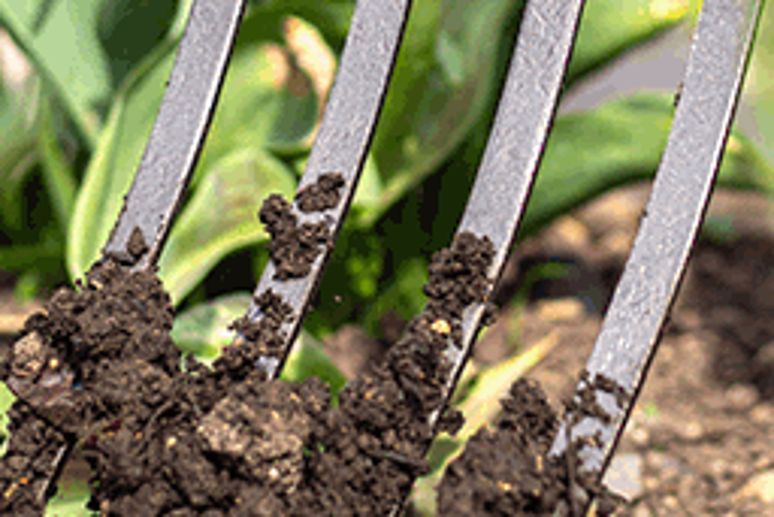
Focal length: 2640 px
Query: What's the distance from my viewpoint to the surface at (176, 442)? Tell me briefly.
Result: The depth at the surface at (176, 442) is 804 millimetres.
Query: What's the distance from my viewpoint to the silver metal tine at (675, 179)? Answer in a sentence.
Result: The depth at the silver metal tine at (675, 179) is 821 millimetres.
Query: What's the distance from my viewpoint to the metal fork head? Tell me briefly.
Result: The depth at the metal fork head is 858 millimetres.
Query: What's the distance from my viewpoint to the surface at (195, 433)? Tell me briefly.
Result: The depth at the surface at (195, 433) is 804 millimetres.
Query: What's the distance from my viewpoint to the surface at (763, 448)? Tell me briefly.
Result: The depth at the surface at (763, 448) is 1081 millimetres.
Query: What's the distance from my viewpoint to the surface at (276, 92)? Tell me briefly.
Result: The depth at the surface at (276, 92) is 1092 millimetres.
